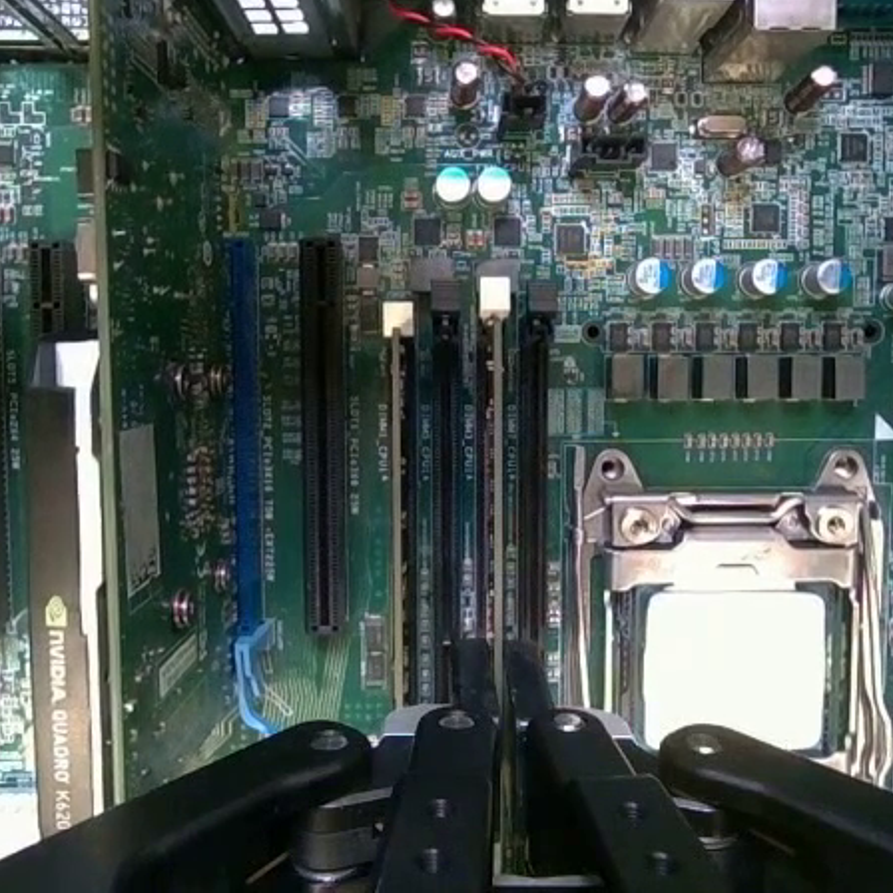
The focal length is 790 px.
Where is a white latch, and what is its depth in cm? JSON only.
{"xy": [491, 297], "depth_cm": 16.6}
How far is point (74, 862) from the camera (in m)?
0.075
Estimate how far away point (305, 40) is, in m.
0.171
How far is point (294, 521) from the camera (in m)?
0.187
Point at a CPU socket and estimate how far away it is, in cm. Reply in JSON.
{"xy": [730, 626], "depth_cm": 18.3}
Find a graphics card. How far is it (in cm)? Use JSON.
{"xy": [60, 672], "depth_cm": 11.8}
